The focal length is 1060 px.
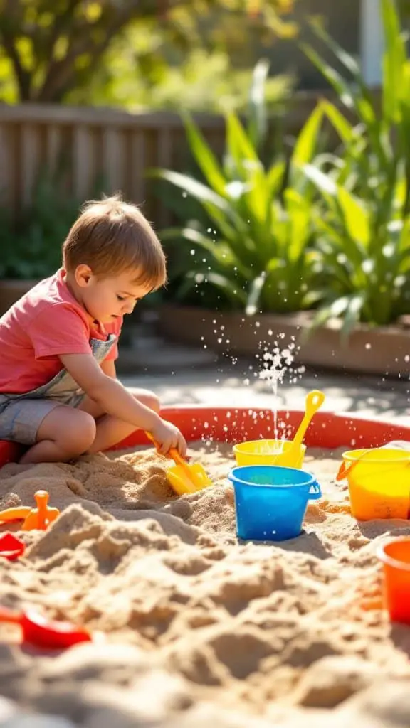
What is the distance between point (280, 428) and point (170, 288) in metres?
2.93

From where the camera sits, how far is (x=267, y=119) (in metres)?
6.26

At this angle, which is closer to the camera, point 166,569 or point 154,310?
point 166,569

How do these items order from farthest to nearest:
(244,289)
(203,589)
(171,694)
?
(244,289), (203,589), (171,694)

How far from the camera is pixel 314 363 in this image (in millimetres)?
4758

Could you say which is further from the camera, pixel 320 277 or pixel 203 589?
pixel 320 277

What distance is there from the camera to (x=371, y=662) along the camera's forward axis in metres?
1.49

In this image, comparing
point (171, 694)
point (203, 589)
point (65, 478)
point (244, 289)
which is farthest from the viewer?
point (244, 289)

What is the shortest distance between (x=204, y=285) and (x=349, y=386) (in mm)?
1399

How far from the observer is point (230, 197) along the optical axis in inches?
199

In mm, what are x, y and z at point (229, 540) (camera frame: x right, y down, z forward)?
(50, 360, 2162)

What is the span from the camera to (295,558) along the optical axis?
6.28 feet

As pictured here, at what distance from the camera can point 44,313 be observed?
2.68m

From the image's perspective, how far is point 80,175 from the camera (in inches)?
245

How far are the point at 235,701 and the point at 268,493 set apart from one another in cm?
79

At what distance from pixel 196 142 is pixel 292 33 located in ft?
10.2

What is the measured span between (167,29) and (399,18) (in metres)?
1.72

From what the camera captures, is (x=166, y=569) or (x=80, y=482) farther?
(x=80, y=482)

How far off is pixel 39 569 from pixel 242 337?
3339 mm

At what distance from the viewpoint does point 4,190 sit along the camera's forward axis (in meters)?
5.89

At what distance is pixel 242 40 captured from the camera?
830 centimetres

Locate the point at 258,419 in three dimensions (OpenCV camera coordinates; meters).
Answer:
(0.16, 0.17, 3.22)

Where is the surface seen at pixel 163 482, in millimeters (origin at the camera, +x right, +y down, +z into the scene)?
(-102, 291, 2607)
